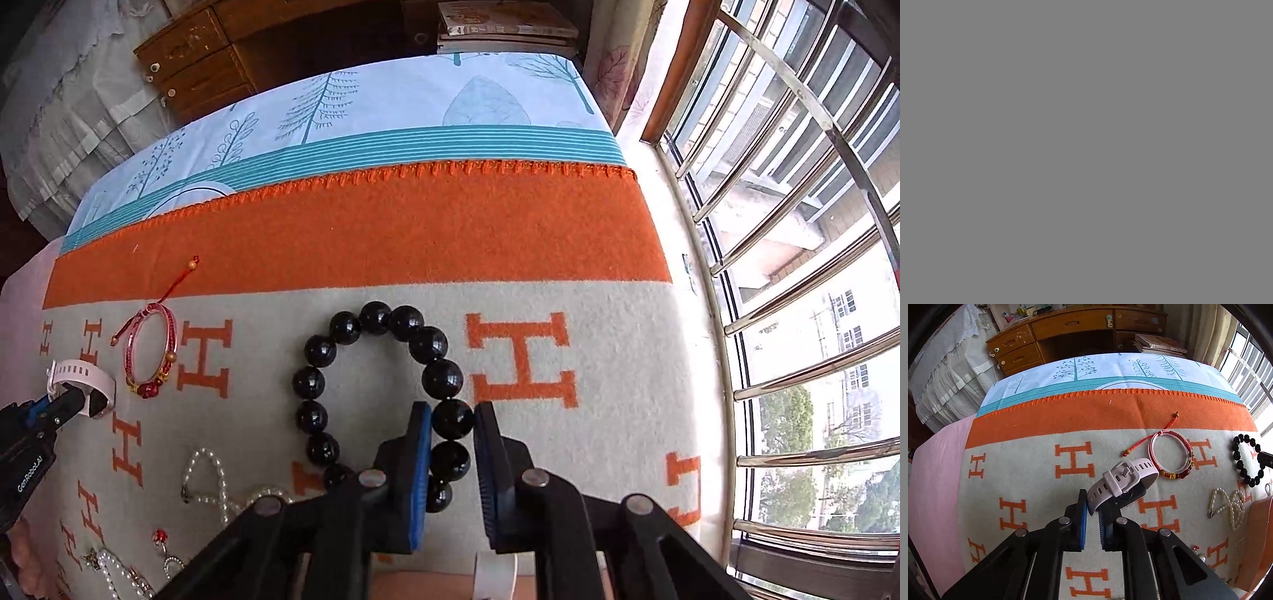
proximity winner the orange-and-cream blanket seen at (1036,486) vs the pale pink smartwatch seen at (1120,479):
The pale pink smartwatch
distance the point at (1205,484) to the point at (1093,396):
19.9 centimetres
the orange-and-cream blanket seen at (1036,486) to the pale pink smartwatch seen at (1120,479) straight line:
10.5 centimetres
